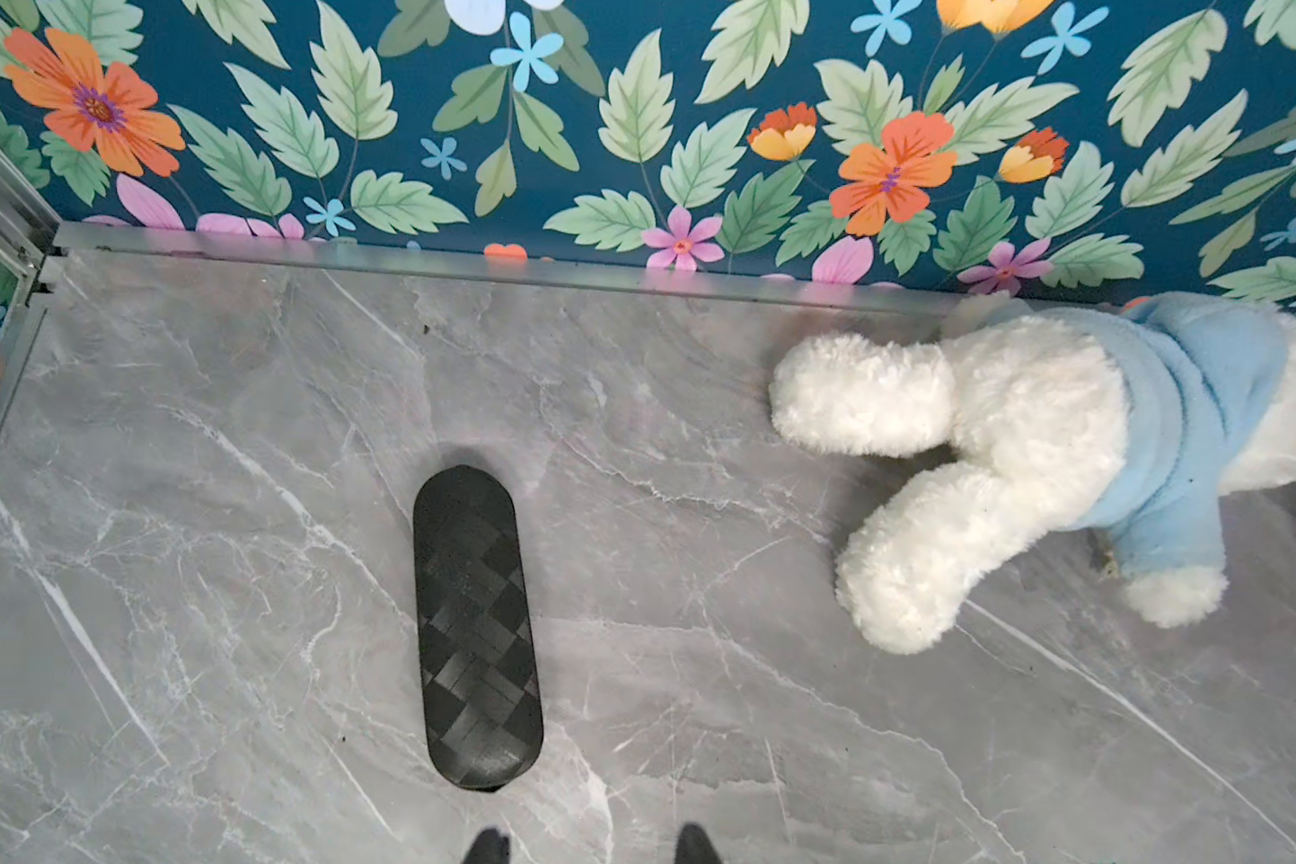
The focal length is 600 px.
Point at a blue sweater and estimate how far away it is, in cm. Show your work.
Location: (1194, 348)
Edges: (1174, 293), (1185, 566)
Apparent span = sqrt((1185 - 1174)**2 + (566 - 293)**2) = 273 px
True span ~ 13.7 cm
Depth = focal length * true span / apparent span = 600 * 13.7 / 273 = 30.1 cm
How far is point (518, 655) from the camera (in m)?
0.316
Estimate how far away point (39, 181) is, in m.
0.396
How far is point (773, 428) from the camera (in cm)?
40.8
